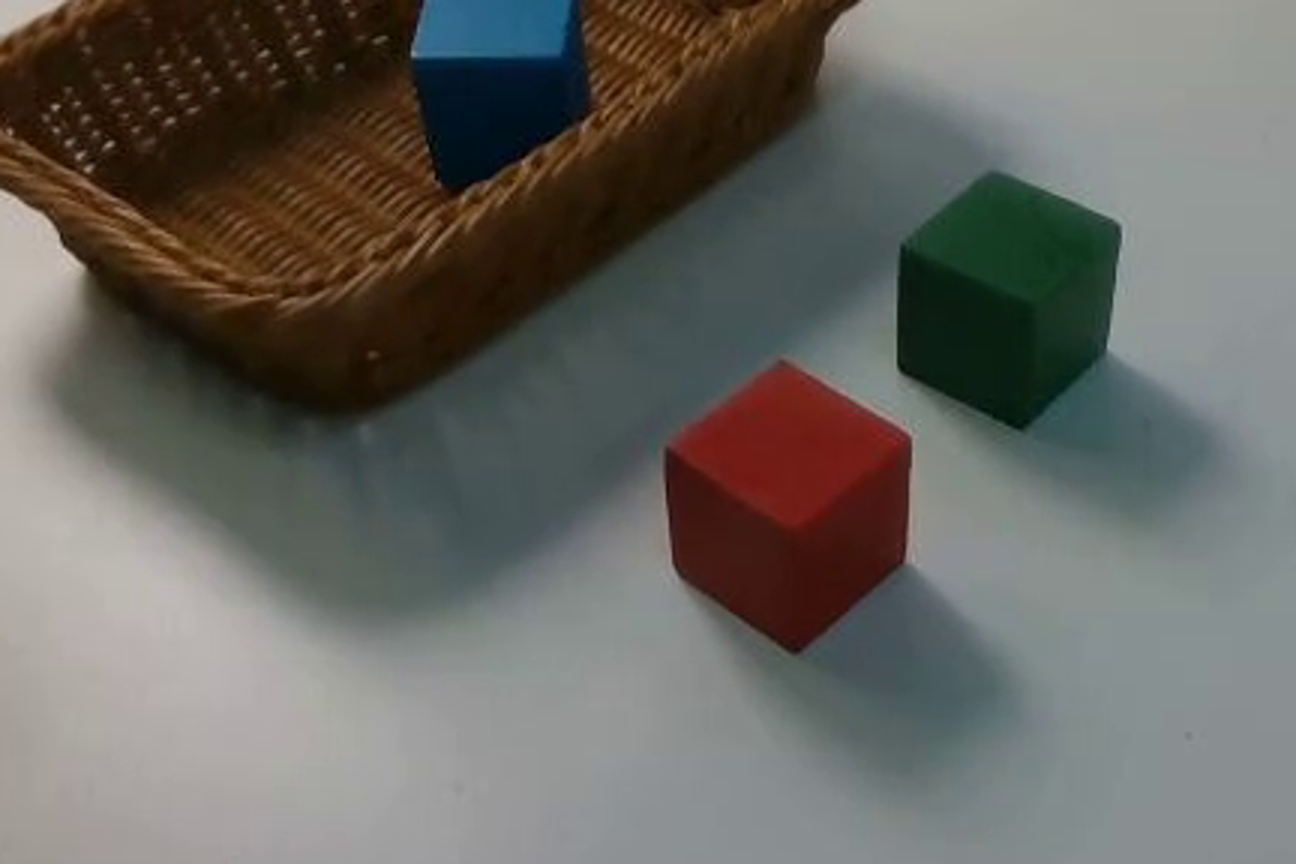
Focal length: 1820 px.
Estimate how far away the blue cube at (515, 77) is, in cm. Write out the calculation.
Real span: about 5.7 cm
Opposite edges: (415, 87), (585, 71)
Span in the image = sqrt((585 - 415)^2 + (87 - 71)^2) = 171 px
Depth = focal length * real span / span in the image = 1820 * 5.7 / 171 = 60.7 cm
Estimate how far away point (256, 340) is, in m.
0.526
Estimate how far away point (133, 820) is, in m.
0.477
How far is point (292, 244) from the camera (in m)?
0.623
